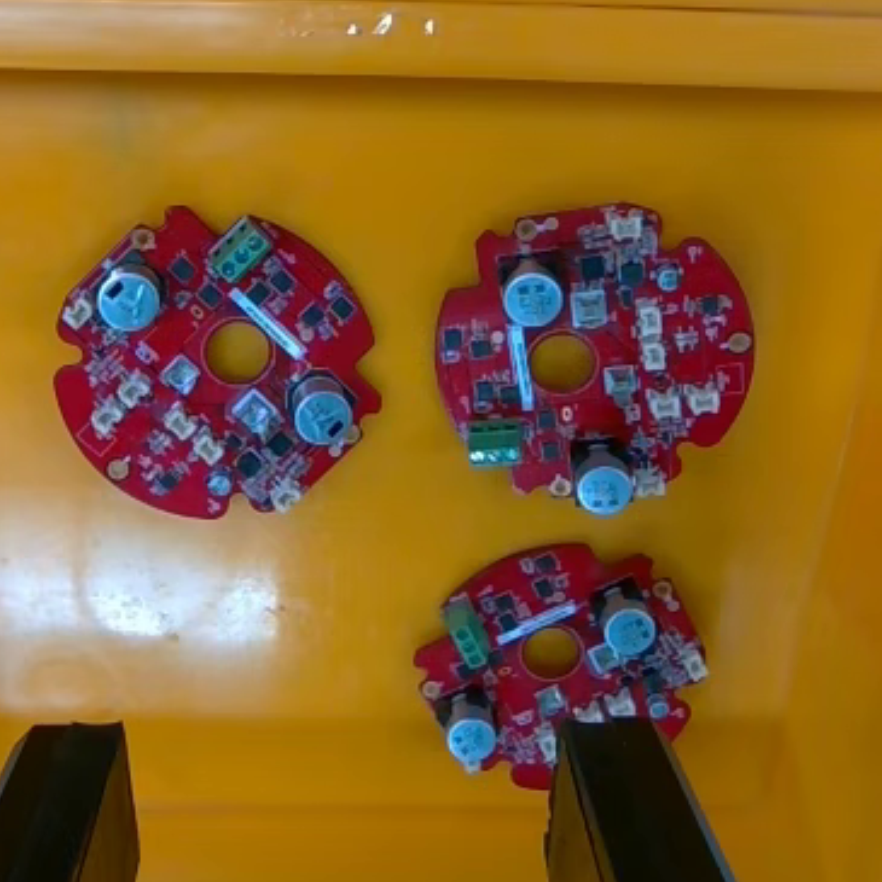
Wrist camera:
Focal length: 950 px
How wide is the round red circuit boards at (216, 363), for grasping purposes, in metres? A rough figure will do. Around 0.09 m across.
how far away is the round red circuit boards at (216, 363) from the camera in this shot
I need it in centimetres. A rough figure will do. Estimated at 28 cm.
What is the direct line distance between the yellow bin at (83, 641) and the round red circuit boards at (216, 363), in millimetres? The distance is about 116 mm.
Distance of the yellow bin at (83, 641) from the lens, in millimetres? Close to 320 mm.
